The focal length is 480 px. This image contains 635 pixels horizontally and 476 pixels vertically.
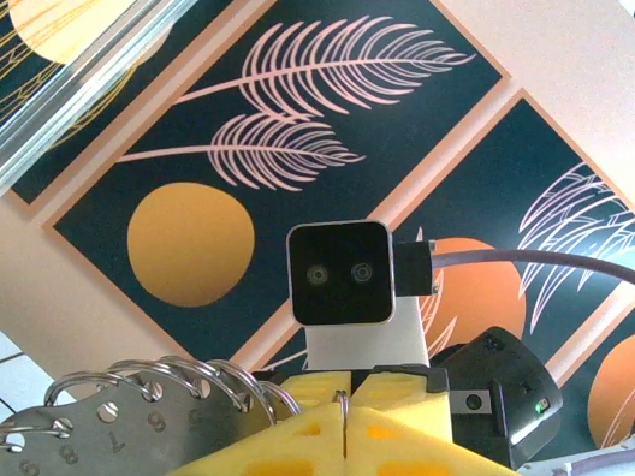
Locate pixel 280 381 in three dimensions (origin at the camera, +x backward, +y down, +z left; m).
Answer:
(-0.145, 0.044, 0.011)

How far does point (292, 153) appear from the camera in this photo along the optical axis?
69.1cm

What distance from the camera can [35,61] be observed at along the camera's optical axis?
1.959ft

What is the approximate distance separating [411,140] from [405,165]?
3.8 cm

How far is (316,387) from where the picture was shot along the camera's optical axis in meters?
0.14

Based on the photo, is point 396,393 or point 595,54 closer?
point 396,393

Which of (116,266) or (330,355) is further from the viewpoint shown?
(116,266)

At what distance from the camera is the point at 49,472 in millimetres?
101

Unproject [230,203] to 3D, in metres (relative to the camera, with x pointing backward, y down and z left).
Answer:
(-0.687, -0.048, 0.124)

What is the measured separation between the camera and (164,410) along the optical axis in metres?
0.10

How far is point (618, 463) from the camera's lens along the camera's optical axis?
319mm

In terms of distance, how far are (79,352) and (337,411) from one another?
0.69 m

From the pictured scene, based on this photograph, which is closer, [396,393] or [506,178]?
[396,393]

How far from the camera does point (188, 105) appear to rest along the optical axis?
2.250 ft

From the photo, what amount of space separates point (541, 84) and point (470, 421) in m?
0.67

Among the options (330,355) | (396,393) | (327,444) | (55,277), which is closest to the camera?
(327,444)

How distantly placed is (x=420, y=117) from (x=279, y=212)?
0.812ft

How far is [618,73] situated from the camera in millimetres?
708

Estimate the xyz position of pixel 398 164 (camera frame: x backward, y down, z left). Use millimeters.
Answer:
(-695, -107, -119)

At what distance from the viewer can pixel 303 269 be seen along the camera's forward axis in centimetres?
19.1

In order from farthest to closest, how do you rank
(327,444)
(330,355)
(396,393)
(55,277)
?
(55,277), (330,355), (396,393), (327,444)

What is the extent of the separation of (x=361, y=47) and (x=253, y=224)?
0.30m

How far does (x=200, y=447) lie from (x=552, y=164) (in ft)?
2.38
